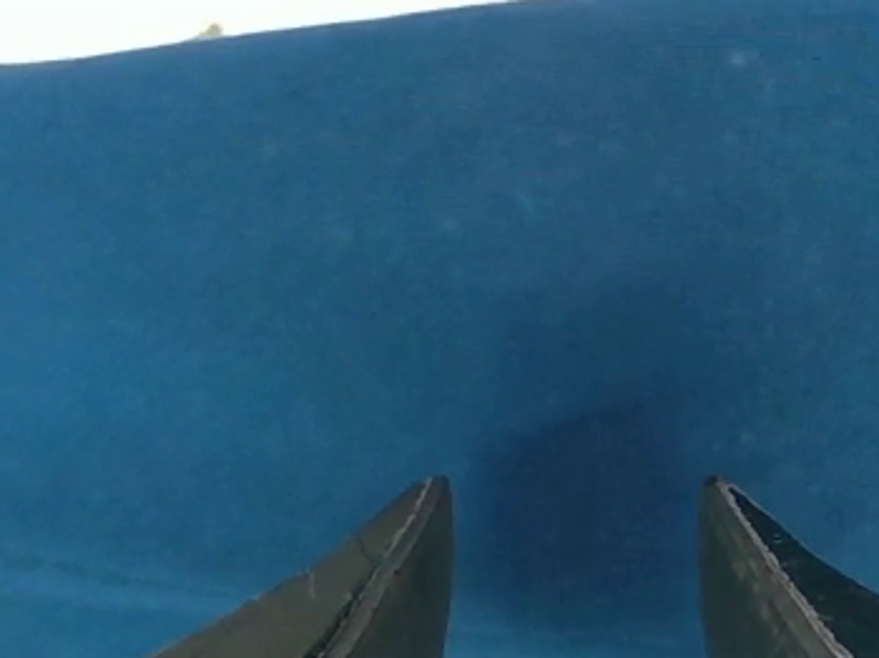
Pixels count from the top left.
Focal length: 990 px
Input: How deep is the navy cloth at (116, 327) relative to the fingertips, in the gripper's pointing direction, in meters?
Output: 0.028m or so.
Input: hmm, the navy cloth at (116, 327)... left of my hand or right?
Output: I'm going with left.
